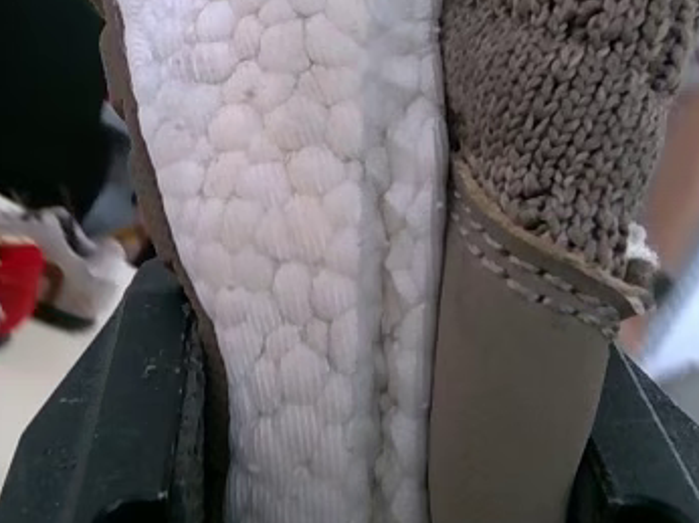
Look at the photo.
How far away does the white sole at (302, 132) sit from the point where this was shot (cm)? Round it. I'd say 6 centimeters.
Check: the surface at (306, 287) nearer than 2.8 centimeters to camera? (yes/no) No
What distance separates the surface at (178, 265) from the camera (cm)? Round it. Close to 7 centimeters.
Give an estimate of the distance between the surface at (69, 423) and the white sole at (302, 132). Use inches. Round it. ~1 inch
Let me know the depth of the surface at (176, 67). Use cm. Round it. Approximately 6 centimeters.
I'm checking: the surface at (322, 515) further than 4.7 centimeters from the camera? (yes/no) Yes
